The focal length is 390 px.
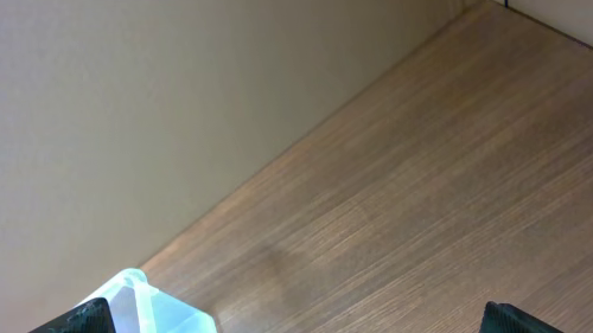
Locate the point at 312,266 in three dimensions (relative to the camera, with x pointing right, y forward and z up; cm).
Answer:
(1.9, 45.7, -11.9)

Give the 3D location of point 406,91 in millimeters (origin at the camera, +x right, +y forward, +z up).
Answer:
(149, 520, 101)

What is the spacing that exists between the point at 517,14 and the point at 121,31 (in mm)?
477

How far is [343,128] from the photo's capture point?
54.0cm

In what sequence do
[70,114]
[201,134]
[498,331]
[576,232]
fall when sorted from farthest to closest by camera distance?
[201,134]
[70,114]
[576,232]
[498,331]

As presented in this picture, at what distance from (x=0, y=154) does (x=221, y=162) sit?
9.48 inches

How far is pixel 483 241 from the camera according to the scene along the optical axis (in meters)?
0.378

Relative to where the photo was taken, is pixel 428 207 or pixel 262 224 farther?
pixel 262 224

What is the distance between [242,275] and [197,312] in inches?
2.79

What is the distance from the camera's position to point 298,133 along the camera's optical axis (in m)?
0.560

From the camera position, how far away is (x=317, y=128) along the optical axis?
1.848ft

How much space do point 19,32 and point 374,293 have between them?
415mm

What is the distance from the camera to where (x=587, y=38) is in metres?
0.425

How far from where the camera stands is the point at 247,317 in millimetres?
464

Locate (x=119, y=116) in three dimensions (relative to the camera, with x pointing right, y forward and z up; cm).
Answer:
(-19.4, 42.8, 5.4)

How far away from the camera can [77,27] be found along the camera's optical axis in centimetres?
35.8

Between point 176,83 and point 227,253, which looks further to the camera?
point 227,253

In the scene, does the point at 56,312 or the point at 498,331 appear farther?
the point at 56,312

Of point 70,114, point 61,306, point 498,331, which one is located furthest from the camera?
point 61,306

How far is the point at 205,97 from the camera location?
461 mm

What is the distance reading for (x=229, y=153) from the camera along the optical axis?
0.529 m

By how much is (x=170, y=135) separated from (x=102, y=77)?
10.3 cm

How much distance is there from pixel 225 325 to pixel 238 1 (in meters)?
0.376
